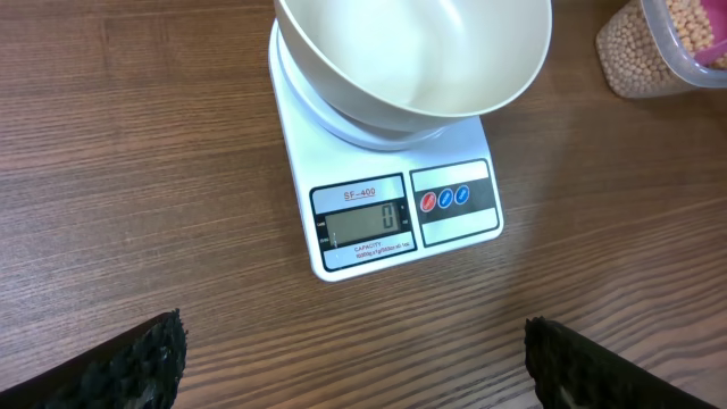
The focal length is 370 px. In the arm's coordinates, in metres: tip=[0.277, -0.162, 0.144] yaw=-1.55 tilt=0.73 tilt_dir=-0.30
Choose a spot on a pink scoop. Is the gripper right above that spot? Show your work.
Pink scoop: at (708, 56)
Going straight down, the gripper lands at: (297, 308)
Error right in the picture ~ 0.321 m
Error up in the picture ~ 0.206 m
Picture right, in the arm's axes = (cos(yaw), sin(yaw)) = (cos(-1.55), sin(-1.55)) = (0.021, -1.000)
Picture up, in the arm's axes = (-sin(yaw), cos(yaw)) = (1.000, 0.021)
Move = error right * picture right + error up * picture up = 0.321 * (0.021, -1.000) + 0.206 * (1.000, 0.021) = (0.213, -0.317) m
Goal = tip + move = (0.277, -0.162) + (0.213, -0.317) = (0.490, -0.479) m
Length of the move = sqrt(0.213**2 + (-0.317)**2) = 0.382 m
Lined up (within 0.02 m)? 0.382 >= 0.02, so no
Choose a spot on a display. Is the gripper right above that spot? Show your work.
Display: at (369, 222)
Going straight down, the gripper lands at: (297, 308)
Error right in the picture ~ 0.043 m
Error up in the picture ~ 0.057 m
Picture right, in the arm's axes = (cos(yaw), sin(yaw)) = (cos(-1.55), sin(-1.55)) = (0.021, -1.000)
Picture up, in the arm's axes = (-sin(yaw), cos(yaw)) = (1.000, 0.021)
Move = error right * picture right + error up * picture up = 0.043 * (0.021, -1.000) + 0.057 * (1.000, 0.021) = (0.058, -0.042) m
Goal = tip + move = (0.277, -0.162) + (0.058, -0.042) = (0.335, -0.204) m
Length of the move = sqrt(0.058**2 + (-0.042)**2) = 0.072 m
Lined up (within 0.02 m)? 0.072 >= 0.02, so no
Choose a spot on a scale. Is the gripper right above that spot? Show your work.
Scale: at (398, 188)
Going straight down, the gripper lands at: (297, 308)
Error right in the picture ~ 0.063 m
Error up in the picture ~ 0.082 m
Picture right, in the arm's axes = (cos(yaw), sin(yaw)) = (cos(-1.55), sin(-1.55)) = (0.021, -1.000)
Picture up, in the arm's axes = (-sin(yaw), cos(yaw)) = (1.000, 0.021)
Move = error right * picture right + error up * picture up = 0.063 * (0.021, -1.000) + 0.082 * (1.000, 0.021) = (0.083, -0.061) m
Goal = tip + move = (0.277, -0.162) + (0.083, -0.061) = (0.360, -0.223) m
Length of the move = sqrt(0.083**2 + (-0.061)**2) = 0.103 m
Lined up (within 0.02 m)? 0.103 >= 0.02, so no
